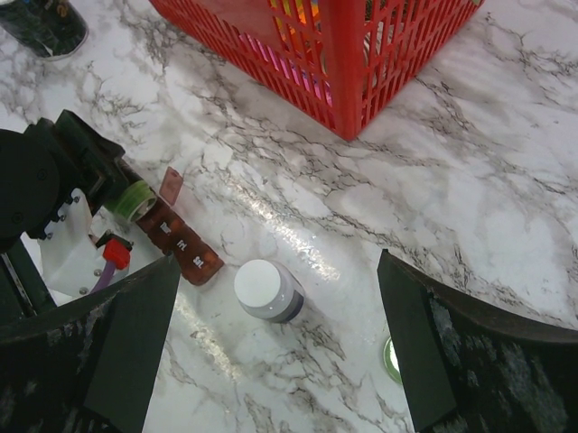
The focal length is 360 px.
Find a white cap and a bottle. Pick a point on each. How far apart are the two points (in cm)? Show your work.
White cap: pixel (257, 279), depth ≈ 28.2 cm
Bottle: pixel (269, 293), depth ≈ 27.6 cm
Difference in the image plane ≈ 1.4 cm
Depth difference = 28.2 - 27.6 = 0.6 cm
Straight-line distance = sqrt(difference in the image plane^2 + depth difference^2) = sqrt(1.4^2 + 0.6^2) = 1.5 cm
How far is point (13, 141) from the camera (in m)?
0.183
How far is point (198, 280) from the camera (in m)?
0.357
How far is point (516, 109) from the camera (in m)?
0.387
